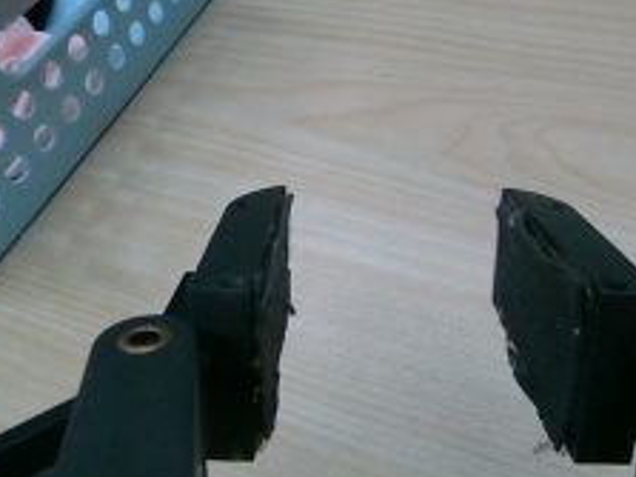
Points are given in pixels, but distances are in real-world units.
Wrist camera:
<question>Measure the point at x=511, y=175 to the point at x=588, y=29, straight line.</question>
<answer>Straight line: 8.5 cm.</answer>
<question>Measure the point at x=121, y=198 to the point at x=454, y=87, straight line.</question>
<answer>Straight line: 13.1 cm.</answer>
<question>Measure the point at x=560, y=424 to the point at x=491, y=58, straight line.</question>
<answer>Straight line: 19.1 cm.</answer>
